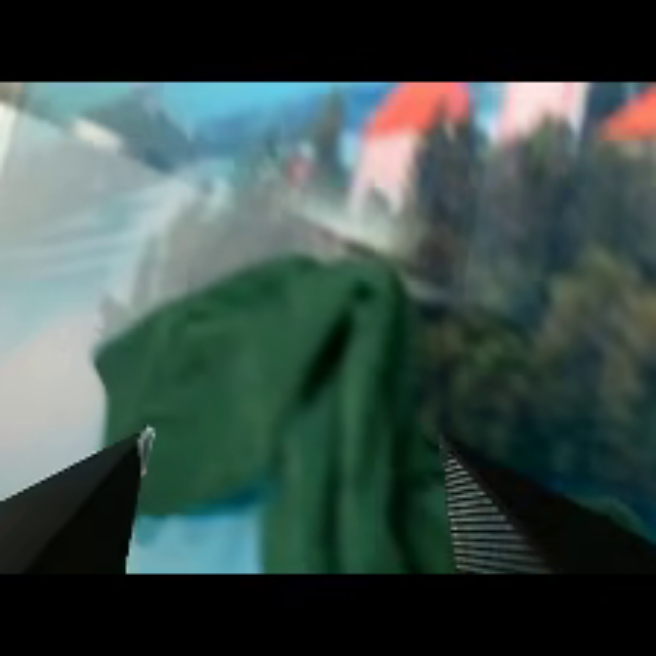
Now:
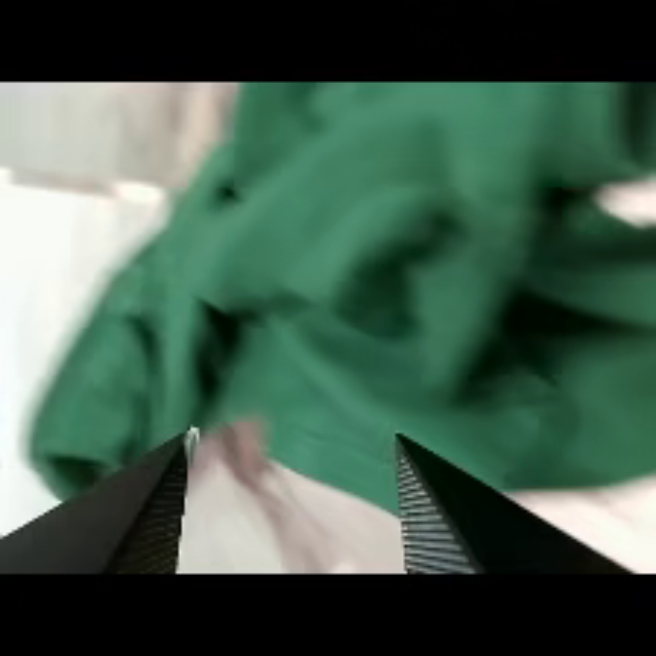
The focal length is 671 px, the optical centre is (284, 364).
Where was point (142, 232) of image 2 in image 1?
[238, 261]
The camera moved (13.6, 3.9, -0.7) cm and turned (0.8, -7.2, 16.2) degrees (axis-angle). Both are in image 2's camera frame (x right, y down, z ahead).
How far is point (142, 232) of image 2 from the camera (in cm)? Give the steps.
In image 1: (238, 261)
Lens distortion: small
Corrected for the turn = (238, 261) rotated by (-0.8, 7.2, -16.2) degrees = (296, 276)
Parallax in x = 296 - 142 = 154 px
Pixels from centre = 296 - 284 = 12 px
Depth = (focal length × move right - pixels from centre × move ahead) / parallax = (671 × 13.6 - 12 × (-0.7)) / 154 = (9125.6 - (-8.4)) / 154 = 9134 / 154 = 59.3 cm
